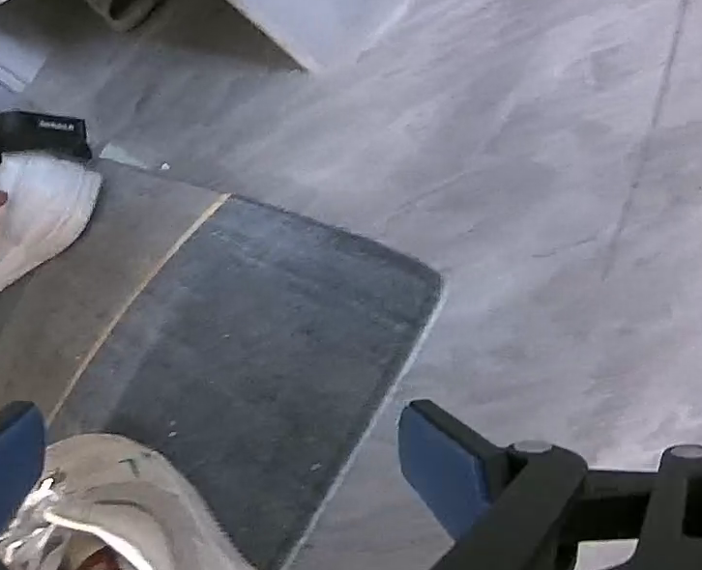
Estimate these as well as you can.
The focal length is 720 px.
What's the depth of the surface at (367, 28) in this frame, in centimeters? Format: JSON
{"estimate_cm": 49.8}

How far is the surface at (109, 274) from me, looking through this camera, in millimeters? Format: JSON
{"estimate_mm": 547}

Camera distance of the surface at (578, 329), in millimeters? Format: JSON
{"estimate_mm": 341}

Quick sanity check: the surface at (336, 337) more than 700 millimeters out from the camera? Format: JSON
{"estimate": false}

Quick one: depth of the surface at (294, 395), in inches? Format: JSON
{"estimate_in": 14.3}

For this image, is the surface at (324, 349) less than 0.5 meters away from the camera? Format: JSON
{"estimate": true}

